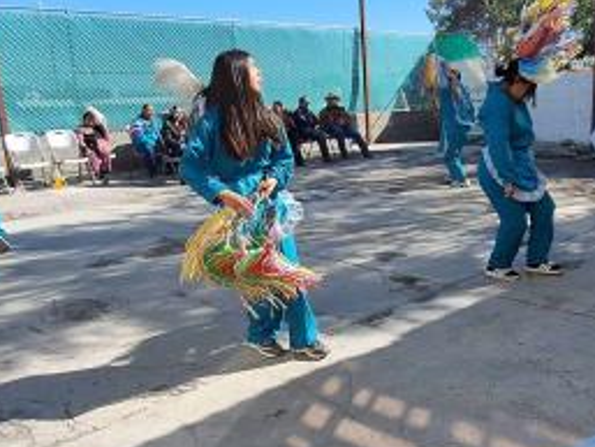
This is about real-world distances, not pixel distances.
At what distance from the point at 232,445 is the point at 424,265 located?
3.00 m

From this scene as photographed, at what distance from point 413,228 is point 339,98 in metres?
9.65

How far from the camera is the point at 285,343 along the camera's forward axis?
4.00 m

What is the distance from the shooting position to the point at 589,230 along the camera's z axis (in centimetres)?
638

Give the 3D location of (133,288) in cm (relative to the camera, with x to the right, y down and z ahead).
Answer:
(-124, 52, 562)

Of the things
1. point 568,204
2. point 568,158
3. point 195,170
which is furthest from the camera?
point 568,158

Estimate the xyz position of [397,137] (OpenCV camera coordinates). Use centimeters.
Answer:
(277, -229, 1835)

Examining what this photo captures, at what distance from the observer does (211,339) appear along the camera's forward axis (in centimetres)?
427

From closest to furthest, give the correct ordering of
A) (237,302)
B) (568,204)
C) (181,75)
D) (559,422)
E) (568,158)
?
(559,422) → (237,302) → (181,75) → (568,204) → (568,158)

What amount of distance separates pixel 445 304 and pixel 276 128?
1694 millimetres

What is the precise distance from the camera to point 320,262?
599 cm

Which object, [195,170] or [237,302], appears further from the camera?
[237,302]

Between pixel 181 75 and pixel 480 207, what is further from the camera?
pixel 480 207

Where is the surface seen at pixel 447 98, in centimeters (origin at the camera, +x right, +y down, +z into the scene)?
(236, -191, 1035)

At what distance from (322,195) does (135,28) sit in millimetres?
6539

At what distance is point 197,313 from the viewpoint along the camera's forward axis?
480cm

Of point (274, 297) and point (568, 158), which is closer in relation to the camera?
point (274, 297)

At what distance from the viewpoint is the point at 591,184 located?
940cm

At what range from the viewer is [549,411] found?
9.34 feet

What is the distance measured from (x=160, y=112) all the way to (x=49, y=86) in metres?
2.01

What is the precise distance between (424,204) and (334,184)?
2841 millimetres

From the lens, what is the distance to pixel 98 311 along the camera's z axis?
510 cm

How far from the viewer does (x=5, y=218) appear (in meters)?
9.61
